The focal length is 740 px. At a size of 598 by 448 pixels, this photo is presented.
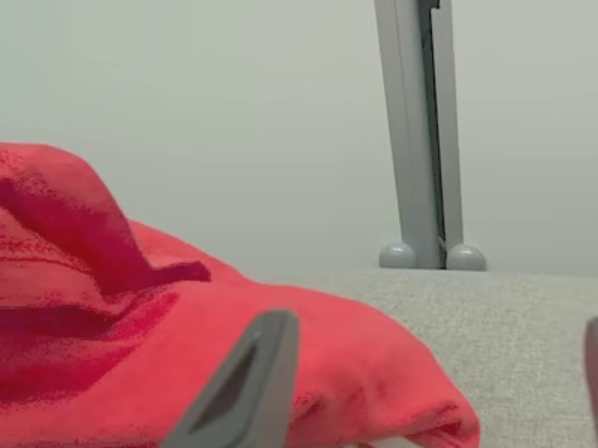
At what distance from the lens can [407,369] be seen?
0.708 ft

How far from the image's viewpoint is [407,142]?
68.6cm

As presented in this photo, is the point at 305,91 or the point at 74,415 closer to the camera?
the point at 74,415

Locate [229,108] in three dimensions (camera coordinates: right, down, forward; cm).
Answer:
(-6.4, -11.0, 73.6)

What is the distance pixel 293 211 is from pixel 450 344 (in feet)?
1.432

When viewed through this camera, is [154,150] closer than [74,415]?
No

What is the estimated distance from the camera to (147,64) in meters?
0.748

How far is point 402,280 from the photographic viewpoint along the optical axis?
41.9 centimetres

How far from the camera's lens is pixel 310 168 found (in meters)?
0.731

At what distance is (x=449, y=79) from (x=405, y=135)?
0.068 meters

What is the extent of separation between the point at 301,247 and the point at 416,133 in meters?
0.178

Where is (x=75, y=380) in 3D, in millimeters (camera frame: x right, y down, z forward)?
(-60, 43, 210)

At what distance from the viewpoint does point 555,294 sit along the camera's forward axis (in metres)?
0.376

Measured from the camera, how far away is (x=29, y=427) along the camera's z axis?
0.667 ft

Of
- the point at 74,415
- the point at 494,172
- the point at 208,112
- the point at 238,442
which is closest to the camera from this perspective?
the point at 238,442

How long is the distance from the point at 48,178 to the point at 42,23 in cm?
62.7

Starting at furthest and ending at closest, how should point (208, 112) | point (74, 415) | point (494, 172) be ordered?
1. point (208, 112)
2. point (494, 172)
3. point (74, 415)

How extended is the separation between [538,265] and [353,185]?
7.75 inches

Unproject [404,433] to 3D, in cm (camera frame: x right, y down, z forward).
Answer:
(3.1, 6.3, 21.4)

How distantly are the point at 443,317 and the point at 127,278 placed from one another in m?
0.194

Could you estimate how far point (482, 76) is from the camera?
2.063ft

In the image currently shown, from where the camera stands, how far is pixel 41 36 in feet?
2.559
